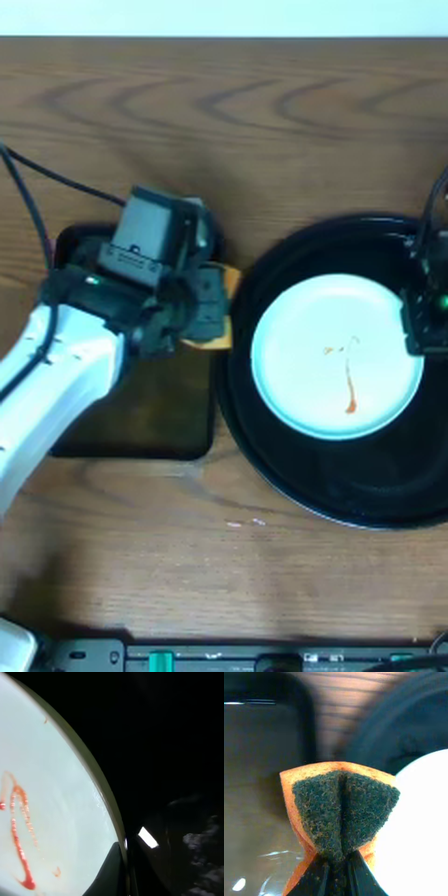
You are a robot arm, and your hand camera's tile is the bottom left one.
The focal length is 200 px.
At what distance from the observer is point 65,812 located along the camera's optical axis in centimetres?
10.5

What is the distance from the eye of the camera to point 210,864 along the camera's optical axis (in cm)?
11.2

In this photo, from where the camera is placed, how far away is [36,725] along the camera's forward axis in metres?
0.092

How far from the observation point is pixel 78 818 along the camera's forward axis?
0.337ft

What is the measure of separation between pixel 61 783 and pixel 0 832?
0.063 m

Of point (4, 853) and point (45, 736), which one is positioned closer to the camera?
point (45, 736)

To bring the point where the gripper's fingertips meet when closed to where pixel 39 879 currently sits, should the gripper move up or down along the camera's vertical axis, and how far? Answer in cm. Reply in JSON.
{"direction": "down", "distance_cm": 2.9}

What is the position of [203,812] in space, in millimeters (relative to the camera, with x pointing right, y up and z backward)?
(46, -14, -100)

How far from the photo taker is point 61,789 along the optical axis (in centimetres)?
10.0

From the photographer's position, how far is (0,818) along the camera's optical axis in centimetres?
12.4

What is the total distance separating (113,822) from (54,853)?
0.049 meters

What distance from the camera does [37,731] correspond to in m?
0.092

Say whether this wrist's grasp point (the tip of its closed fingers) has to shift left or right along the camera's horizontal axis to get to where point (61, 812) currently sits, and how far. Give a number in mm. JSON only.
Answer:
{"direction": "left", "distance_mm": 30}

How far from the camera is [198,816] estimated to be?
10.2cm

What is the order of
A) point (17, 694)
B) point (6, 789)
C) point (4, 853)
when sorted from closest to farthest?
point (17, 694) → point (6, 789) → point (4, 853)

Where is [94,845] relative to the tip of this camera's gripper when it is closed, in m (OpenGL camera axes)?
(-0.013, 0.003, -0.010)

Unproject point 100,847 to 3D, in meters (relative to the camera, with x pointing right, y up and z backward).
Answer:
(-0.006, -0.032, -0.103)

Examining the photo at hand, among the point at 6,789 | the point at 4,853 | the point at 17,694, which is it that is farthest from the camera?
the point at 4,853

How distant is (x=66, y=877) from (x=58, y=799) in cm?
5.3

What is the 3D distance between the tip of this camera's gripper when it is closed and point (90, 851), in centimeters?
2.0

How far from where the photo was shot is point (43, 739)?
3.65 inches

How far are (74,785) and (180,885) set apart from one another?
9.2cm

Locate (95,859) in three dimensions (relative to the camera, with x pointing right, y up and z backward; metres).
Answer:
(-0.009, -0.040, -0.109)

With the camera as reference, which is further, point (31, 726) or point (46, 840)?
point (46, 840)

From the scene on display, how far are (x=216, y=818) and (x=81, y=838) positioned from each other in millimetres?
70

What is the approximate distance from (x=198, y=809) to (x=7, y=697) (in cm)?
10.4
